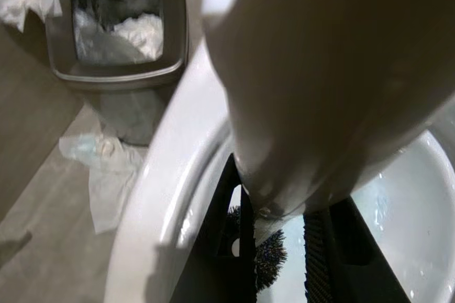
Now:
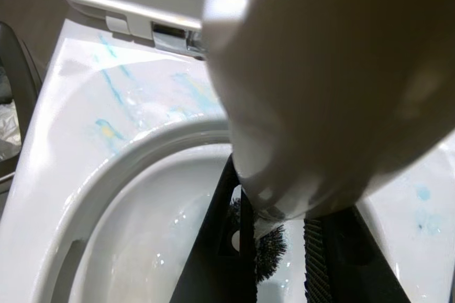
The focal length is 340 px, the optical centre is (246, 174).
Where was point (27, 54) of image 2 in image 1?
out of view
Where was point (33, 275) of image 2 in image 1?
[193, 152]
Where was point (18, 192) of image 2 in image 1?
[192, 77]
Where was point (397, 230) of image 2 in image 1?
out of view
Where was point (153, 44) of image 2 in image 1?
out of view
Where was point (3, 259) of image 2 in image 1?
[169, 132]
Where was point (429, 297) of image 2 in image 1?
out of view
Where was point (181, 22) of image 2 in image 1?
out of view
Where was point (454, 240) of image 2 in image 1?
out of view
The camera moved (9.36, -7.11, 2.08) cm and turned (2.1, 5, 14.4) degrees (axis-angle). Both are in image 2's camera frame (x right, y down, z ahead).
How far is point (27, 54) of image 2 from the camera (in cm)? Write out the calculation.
Match in image 1: out of view, so can't triangulate
Estimated depth ≈ 44.2 cm
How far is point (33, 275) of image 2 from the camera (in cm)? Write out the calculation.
Match in image 1: (193, 152)
Lens distortion: small
Without the rotation = (193, 152) rotated by (-2.1, -5, -14.4) degrees = (160, 182)
Shift in x = 160 − 33 = 127 px
Pixels from centre = 160 − 246 = -86 px
Depth = (focal length × move right − pixels from centre × move ahead) / shift = (340 × 9.36 − (-86) × 2.08) / 127 = (3182.4 − (-178.88)) / 127 = 3361.28 / 127 = 26.5 cm
